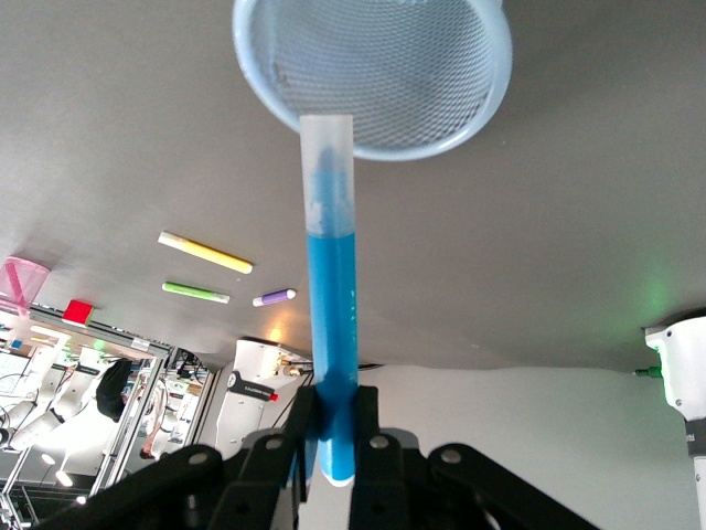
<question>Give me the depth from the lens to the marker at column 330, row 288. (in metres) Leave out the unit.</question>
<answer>0.143</answer>
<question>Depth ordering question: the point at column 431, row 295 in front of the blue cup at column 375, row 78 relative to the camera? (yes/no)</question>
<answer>No.</answer>
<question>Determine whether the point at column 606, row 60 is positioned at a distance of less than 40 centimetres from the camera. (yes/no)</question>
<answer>Yes.</answer>
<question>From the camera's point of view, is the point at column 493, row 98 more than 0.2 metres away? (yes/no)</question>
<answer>No.</answer>
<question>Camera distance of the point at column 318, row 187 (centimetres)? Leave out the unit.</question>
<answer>13.4</answer>
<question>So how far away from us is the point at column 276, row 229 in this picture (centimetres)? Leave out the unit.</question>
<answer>49.0</answer>
